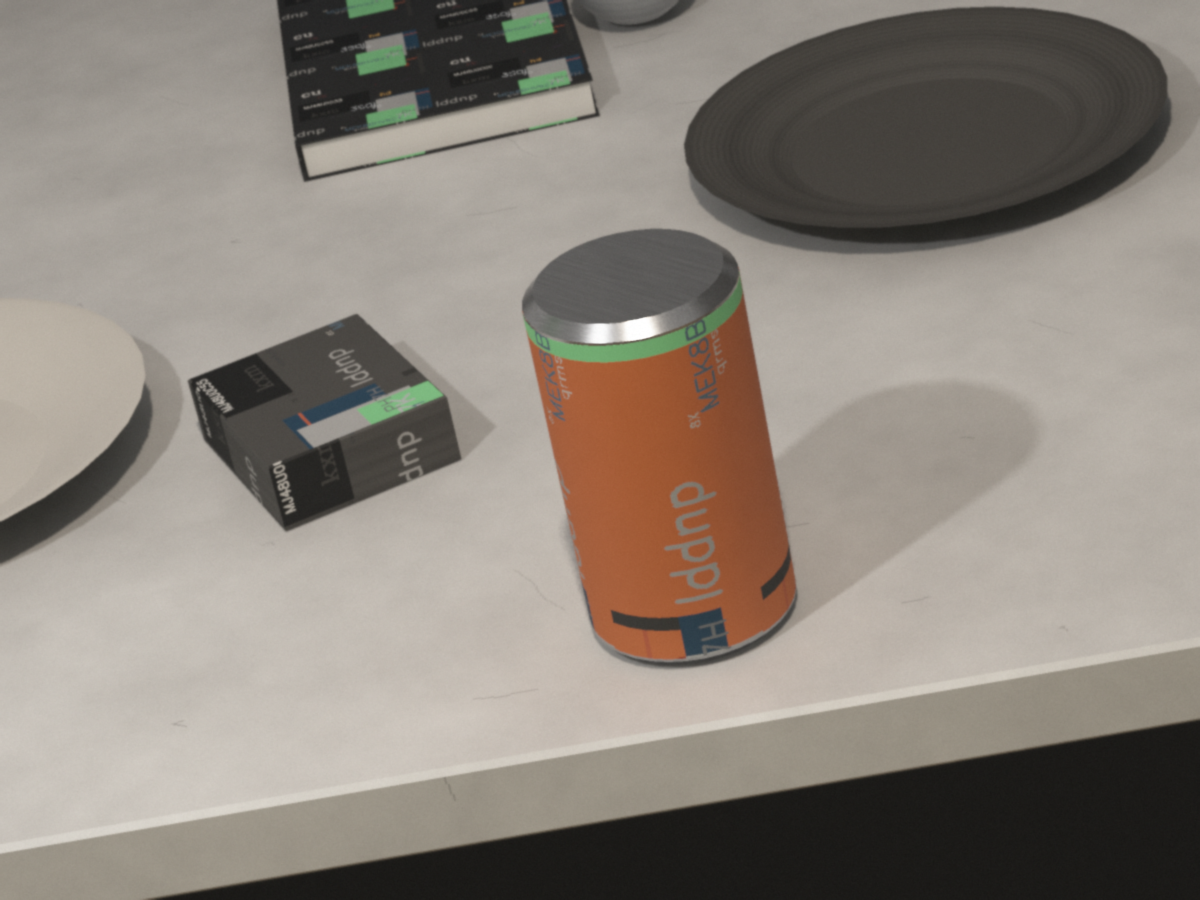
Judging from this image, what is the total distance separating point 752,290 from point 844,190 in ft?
0.237

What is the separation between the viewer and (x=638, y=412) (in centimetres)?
99.0

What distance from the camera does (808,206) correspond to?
1.264m

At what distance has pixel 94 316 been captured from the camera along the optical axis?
1268 mm

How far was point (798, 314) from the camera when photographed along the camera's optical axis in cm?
121.9

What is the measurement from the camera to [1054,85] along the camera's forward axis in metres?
1.328

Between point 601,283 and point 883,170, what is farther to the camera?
point 883,170

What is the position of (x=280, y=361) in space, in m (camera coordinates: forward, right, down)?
(1.203, -0.114, -0.032)

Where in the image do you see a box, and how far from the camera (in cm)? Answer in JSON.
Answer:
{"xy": [324, 421], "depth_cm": 115.9}

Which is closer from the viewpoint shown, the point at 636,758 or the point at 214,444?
the point at 636,758

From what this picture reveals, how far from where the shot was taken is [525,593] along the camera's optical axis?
1092 millimetres

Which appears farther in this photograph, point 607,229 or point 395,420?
point 607,229

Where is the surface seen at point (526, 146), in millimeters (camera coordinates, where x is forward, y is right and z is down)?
(1382, -30, -125)

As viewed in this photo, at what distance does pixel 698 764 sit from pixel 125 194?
0.500 meters

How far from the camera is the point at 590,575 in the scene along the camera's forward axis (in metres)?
1.038

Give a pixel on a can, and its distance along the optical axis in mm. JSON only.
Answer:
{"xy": [661, 444], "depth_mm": 995}

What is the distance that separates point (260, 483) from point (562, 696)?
0.173 meters

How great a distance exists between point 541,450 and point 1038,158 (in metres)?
0.245

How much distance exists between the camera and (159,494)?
3.907 ft
